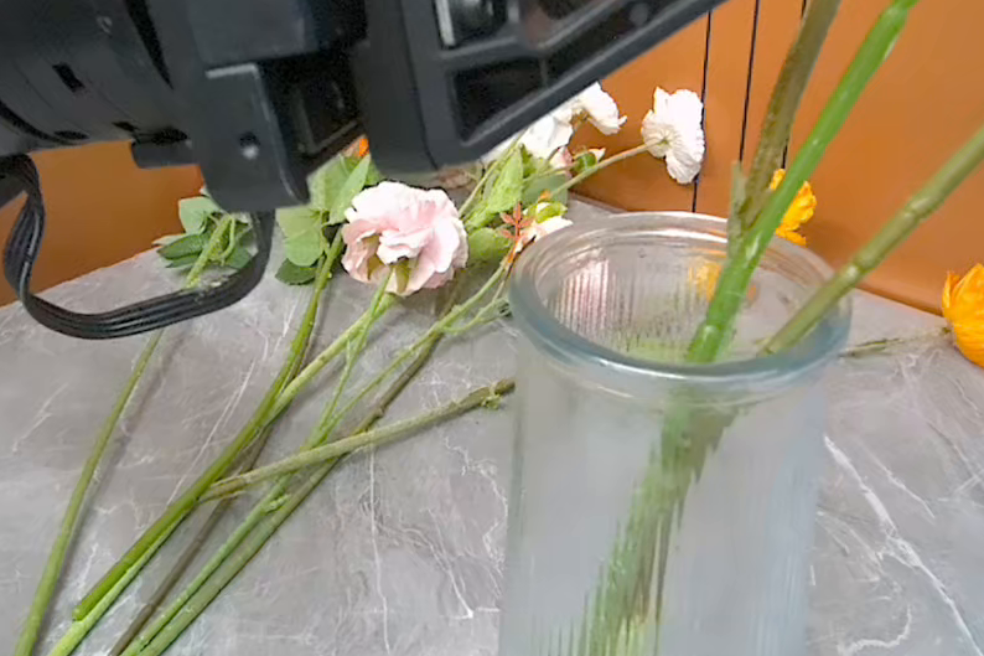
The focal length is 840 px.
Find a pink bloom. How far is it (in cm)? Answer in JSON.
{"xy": [403, 231], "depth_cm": 51.9}
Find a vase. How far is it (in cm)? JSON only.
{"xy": [667, 459], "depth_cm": 15.2}
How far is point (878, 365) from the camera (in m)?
0.50
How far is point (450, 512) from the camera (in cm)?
40.6
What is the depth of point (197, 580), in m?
0.37
